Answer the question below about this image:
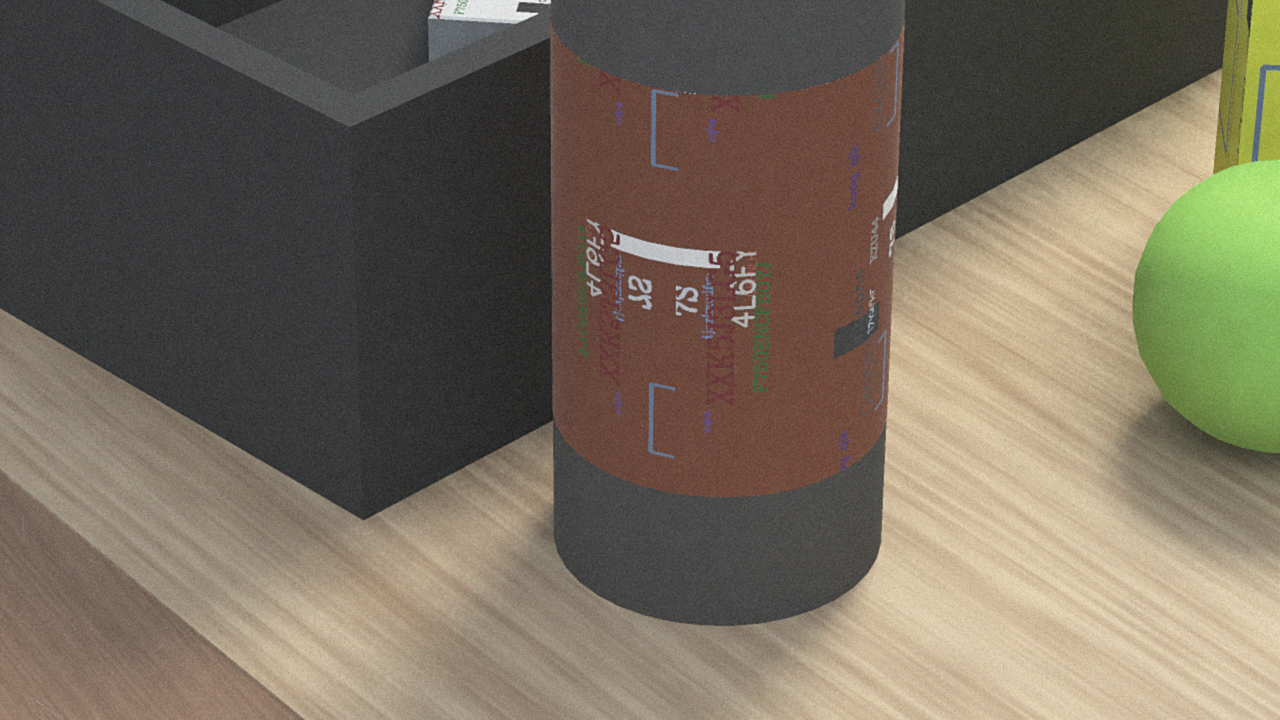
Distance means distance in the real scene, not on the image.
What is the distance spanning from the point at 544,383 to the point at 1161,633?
190 millimetres

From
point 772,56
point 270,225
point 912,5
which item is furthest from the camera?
point 912,5

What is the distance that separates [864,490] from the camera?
1.06 meters

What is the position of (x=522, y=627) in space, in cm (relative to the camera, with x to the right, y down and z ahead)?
(-3.0, 6.9, 106.1)

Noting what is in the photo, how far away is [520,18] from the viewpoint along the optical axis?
1.29m

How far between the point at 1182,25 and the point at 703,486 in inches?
13.34

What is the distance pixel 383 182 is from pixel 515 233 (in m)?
0.06

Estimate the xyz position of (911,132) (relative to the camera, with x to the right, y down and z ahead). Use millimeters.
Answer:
(81, -68, 1220)

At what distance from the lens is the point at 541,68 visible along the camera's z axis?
1.09 meters

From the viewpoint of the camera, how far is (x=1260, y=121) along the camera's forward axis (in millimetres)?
1189

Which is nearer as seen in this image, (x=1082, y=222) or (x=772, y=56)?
(x=772, y=56)

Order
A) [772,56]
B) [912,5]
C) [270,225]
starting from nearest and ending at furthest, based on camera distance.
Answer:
[772,56], [270,225], [912,5]

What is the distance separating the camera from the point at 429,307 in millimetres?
1089

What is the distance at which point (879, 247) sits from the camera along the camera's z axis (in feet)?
3.38

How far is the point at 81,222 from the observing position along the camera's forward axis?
1148mm

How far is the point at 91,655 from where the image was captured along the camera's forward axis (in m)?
1.05

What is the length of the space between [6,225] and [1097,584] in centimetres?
33.3

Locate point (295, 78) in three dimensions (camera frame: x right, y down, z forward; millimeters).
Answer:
(-89, -73, 1063)

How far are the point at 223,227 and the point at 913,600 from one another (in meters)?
0.21

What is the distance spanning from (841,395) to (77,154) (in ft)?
0.78

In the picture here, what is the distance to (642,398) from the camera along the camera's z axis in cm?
103.1
